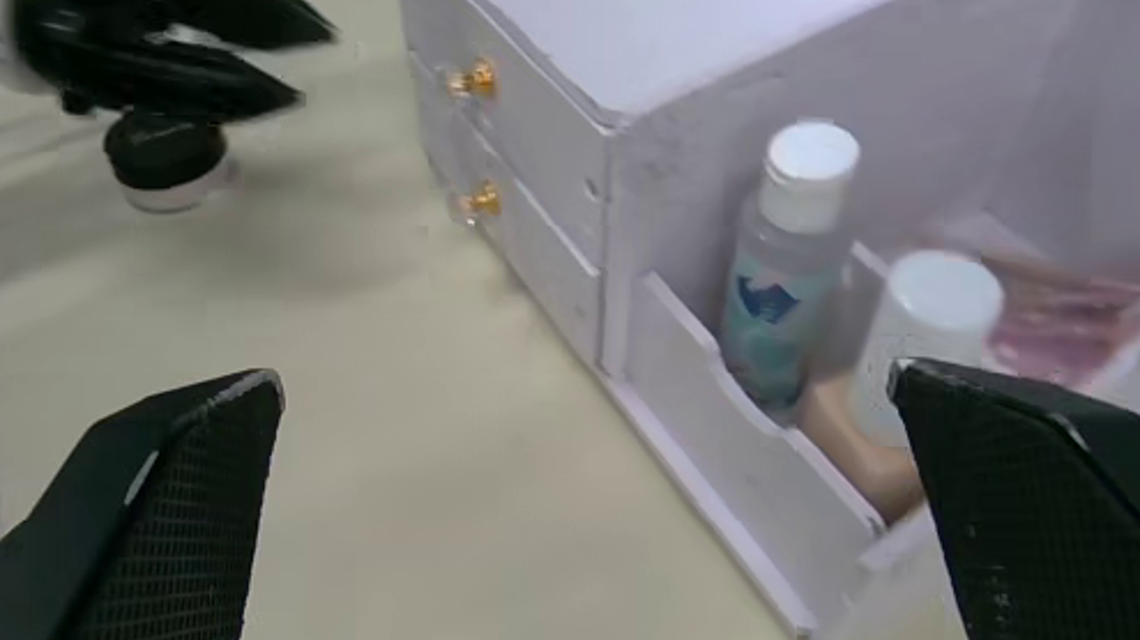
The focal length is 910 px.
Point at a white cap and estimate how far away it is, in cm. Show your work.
Location: (811, 153)
Edge pixels: (794, 231), (821, 121)
Span in the image = √((821 - 794)² + (231 - 121)²) = 113 px
Actual span ≈ 2.8 cm
Distance from the camera = focal length · actual span / span in the image = 910 · 2.8 / 113 = 22.5 cm
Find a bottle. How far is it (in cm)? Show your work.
Location: (791, 233)
Edge pixels: (735, 256), (839, 275)
Span in the image = √((839 - 735)² + (275 - 256)²) = 106 px
Actual span ≈ 2.9 cm
Distance from the camera = focal length · actual span / span in the image = 910 · 2.9 / 106 = 24.9 cm
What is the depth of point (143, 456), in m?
0.07
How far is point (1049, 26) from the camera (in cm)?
29.3
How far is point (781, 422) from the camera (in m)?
0.28
